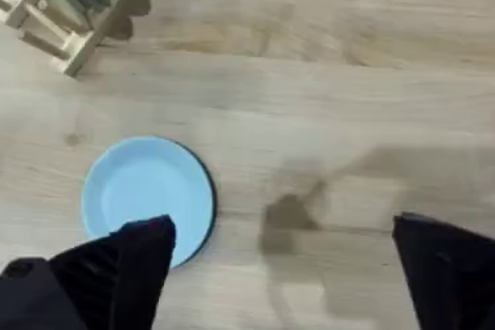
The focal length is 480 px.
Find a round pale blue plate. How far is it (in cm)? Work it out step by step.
Position in the image: (147, 182)
Endpoints: (89, 174), (215, 219)
Span in the image = √((215 - 89)² + (219 - 174)²) = 134 px
Actual span ≈ 11.6 cm
Distance = focal length × actual span / span in the image = 480 × 11.6 / 134 = 41.6 cm
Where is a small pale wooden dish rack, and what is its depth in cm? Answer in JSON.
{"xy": [24, 3], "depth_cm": 41.2}
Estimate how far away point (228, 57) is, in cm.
40.6
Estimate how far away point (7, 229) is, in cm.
43.0
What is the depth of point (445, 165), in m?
0.386
